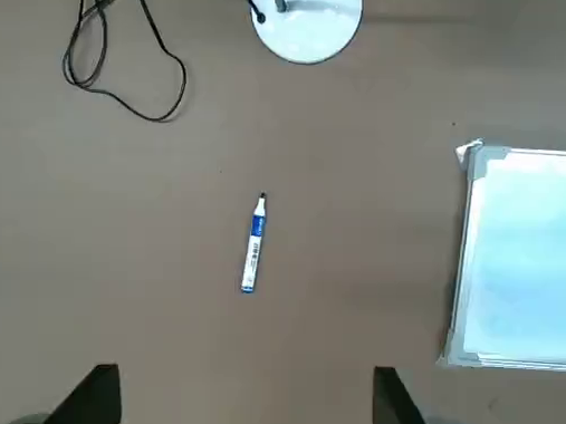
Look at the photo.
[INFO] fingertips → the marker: 42.5 centimetres
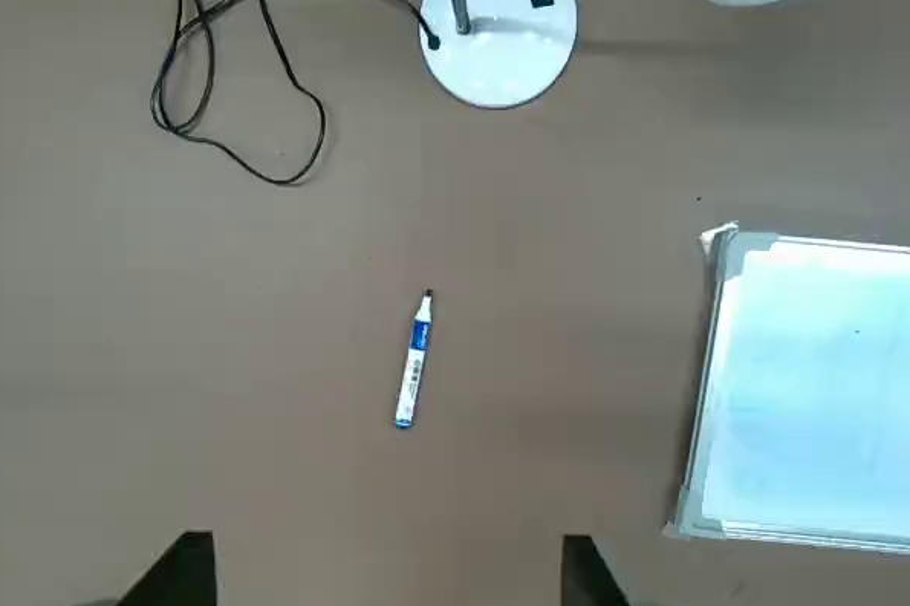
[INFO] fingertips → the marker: 41.4 centimetres
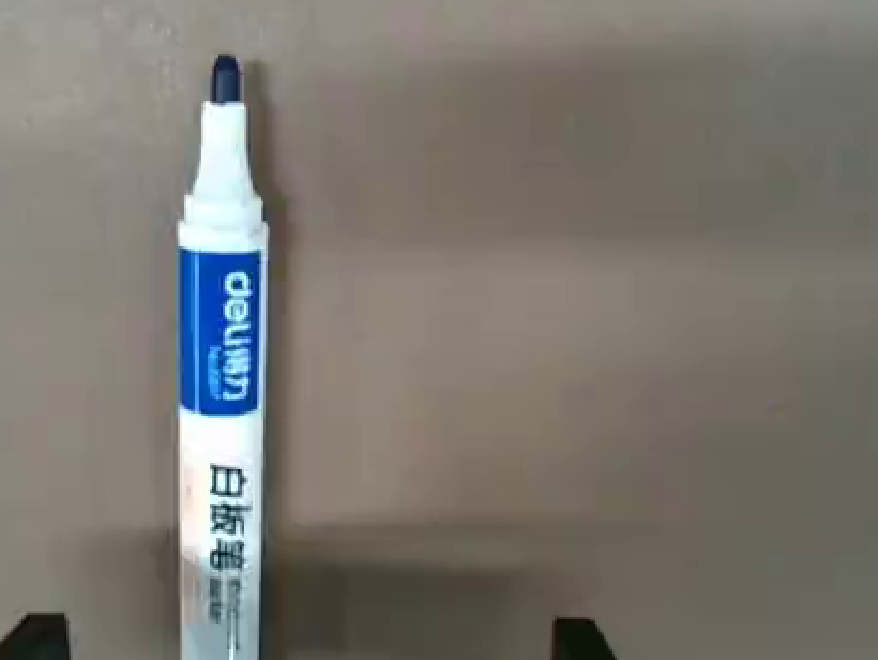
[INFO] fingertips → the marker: 4.3 centimetres
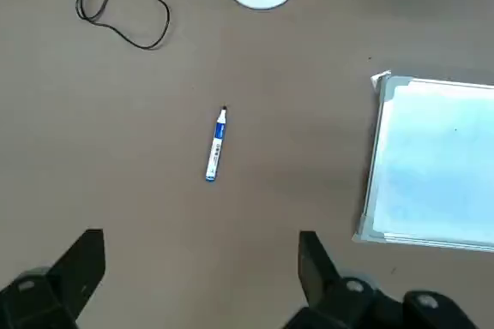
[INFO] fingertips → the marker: 43.1 centimetres
